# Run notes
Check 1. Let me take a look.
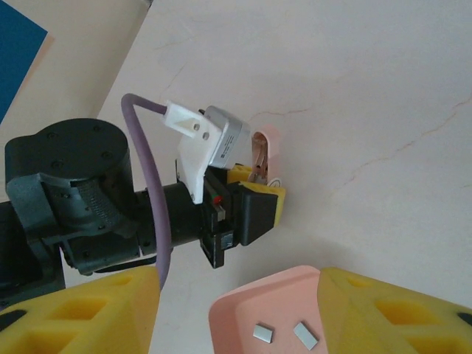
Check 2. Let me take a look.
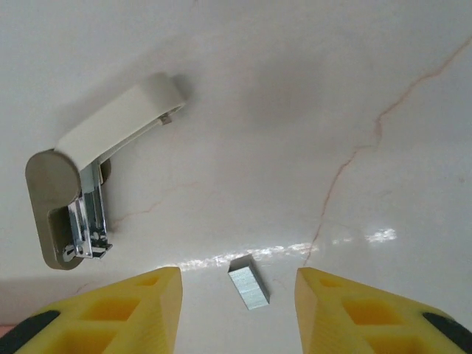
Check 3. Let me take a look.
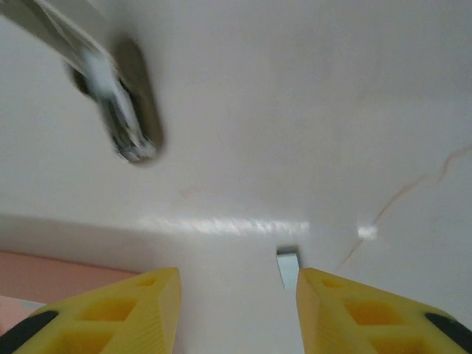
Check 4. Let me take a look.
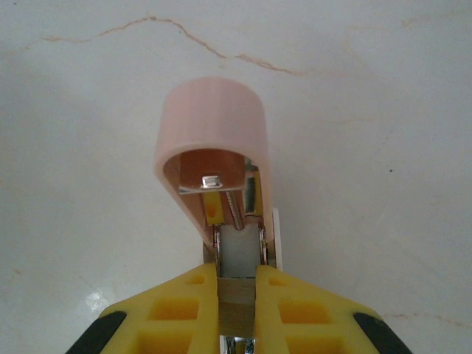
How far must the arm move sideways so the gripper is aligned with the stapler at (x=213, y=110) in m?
Left by 0.005 m
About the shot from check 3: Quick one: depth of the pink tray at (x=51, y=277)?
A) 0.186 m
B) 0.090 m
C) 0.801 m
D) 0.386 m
A) 0.186 m
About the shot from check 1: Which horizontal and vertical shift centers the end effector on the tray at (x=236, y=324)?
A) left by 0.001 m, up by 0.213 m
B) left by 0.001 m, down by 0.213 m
B) left by 0.001 m, down by 0.213 m
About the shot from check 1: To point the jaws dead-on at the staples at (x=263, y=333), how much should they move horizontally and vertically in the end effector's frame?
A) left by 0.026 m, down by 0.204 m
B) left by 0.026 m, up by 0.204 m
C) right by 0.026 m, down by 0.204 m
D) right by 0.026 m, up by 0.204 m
C) right by 0.026 m, down by 0.204 m
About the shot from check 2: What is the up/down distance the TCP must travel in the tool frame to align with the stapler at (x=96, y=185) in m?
Up by 0.004 m
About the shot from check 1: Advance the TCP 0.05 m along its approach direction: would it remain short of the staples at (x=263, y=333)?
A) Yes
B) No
A) Yes
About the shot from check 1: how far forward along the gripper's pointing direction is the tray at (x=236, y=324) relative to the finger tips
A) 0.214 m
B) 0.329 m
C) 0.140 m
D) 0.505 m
C) 0.140 m
